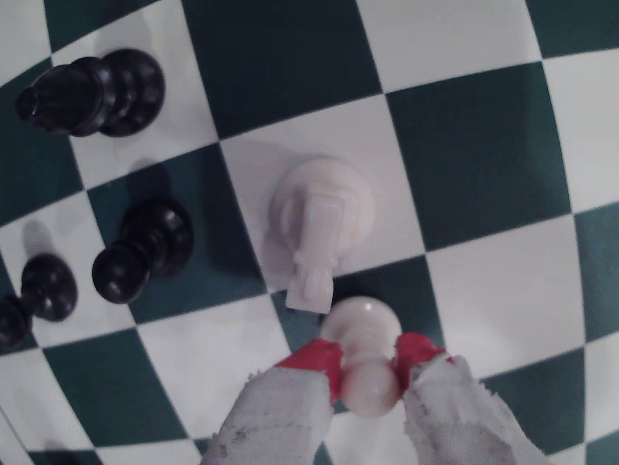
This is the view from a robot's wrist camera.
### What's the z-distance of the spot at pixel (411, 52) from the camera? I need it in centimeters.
About 10.6 cm

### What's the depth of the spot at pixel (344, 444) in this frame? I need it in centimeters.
About 13.4 cm

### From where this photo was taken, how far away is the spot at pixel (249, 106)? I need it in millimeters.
About 112 mm

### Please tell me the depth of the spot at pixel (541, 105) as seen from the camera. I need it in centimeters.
About 10.7 cm

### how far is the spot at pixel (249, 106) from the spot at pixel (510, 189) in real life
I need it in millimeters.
About 61 mm

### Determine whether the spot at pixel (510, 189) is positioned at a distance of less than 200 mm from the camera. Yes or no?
Yes

